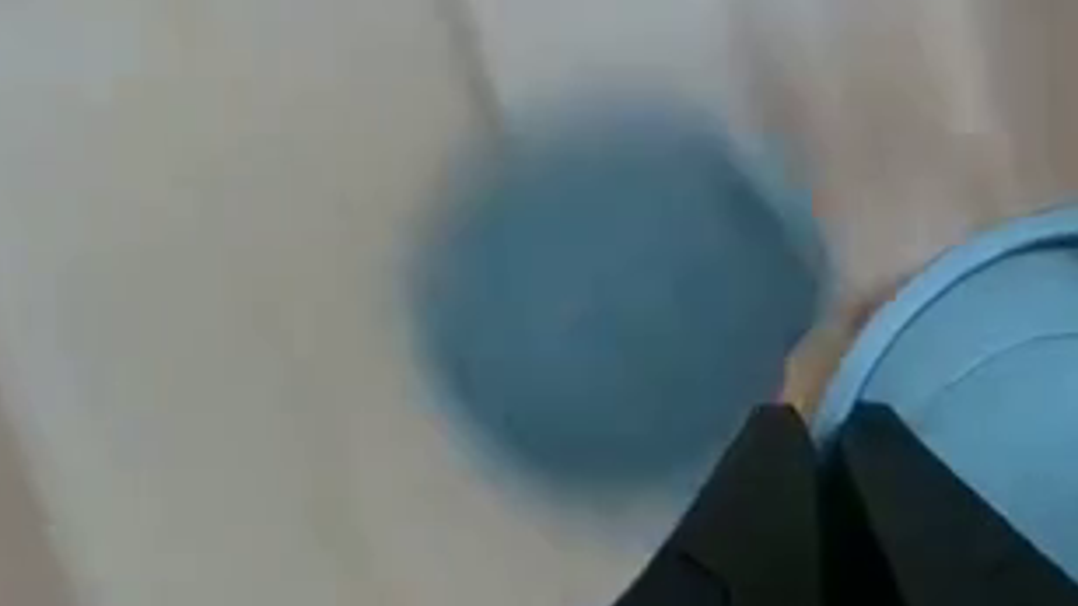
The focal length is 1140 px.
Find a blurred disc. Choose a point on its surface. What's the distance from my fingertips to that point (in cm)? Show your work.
Where the fingertips would meet: pixel (796, 458), depth: about 10.9 cm
Blurred disc: pixel (617, 295), depth: about 17.6 cm
Ahead = object depth - fingertip depth = 17.6 - 10.9 = 6.7 cm
Right of the fingertips: about -2.1 cm
Down from the fingertips: about -1.4 cm
Straight-line distance = sqrt(ahead^2 + right^2 + down^2) = sqrt(6.7^2 + (-2.1)^2 + (-1.4)^2) = 7.2 cm
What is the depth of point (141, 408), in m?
0.19
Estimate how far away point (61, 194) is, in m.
0.19
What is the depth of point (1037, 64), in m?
0.21
